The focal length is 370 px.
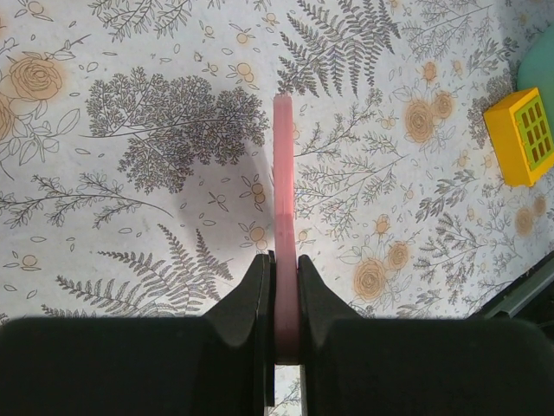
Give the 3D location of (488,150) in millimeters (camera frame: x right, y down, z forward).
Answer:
(254, -69, 435)

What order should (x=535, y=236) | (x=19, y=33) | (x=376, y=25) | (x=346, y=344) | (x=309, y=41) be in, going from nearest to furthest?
(x=346, y=344)
(x=19, y=33)
(x=309, y=41)
(x=376, y=25)
(x=535, y=236)

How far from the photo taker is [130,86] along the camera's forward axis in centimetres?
26.3

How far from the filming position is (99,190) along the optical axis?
0.256 metres

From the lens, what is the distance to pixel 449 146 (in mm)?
405

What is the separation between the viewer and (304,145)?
12.79 inches

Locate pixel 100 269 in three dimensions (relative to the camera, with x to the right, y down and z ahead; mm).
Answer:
(-120, 42, 258)

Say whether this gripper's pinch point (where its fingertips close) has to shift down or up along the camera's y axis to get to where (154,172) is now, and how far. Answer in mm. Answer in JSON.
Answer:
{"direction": "up", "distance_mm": 45}

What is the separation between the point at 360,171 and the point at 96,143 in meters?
0.223

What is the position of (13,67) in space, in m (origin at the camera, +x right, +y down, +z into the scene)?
(-0.162, -0.087, 0.235)

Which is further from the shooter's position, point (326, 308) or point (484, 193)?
point (484, 193)

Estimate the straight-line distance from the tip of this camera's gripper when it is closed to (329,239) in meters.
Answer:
0.194

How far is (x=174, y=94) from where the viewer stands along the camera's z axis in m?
0.277

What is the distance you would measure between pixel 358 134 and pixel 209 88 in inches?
5.72

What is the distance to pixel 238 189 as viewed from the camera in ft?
0.983

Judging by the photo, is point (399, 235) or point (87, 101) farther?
point (399, 235)

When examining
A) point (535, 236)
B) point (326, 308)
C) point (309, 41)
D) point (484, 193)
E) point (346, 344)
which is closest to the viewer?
point (346, 344)

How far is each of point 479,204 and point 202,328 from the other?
0.464 m

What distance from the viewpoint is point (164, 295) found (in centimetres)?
27.6

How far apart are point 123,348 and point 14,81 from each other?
26.6 centimetres

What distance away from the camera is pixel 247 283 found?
107mm

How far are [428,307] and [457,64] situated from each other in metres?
0.271

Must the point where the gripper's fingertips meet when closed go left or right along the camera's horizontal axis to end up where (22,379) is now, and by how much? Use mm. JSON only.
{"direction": "left", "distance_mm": 25}

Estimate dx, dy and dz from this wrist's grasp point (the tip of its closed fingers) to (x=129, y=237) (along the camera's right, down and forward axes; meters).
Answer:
(-0.107, 0.000, 0.116)

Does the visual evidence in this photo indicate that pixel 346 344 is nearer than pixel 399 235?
Yes

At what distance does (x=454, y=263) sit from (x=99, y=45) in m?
0.396

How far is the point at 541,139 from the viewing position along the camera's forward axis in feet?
1.394
